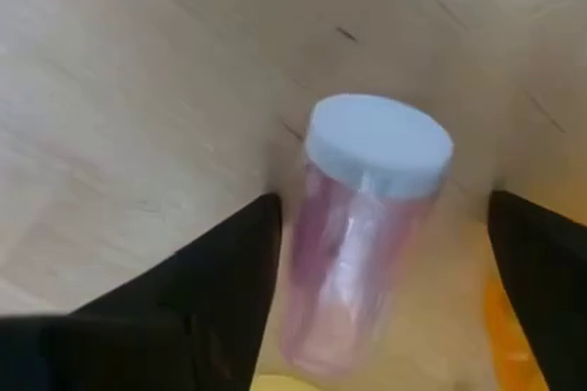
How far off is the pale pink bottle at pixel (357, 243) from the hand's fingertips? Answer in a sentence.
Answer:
The Euclidean distance from the gripper fingertips to the pale pink bottle at pixel (357, 243) is 1.2 cm.
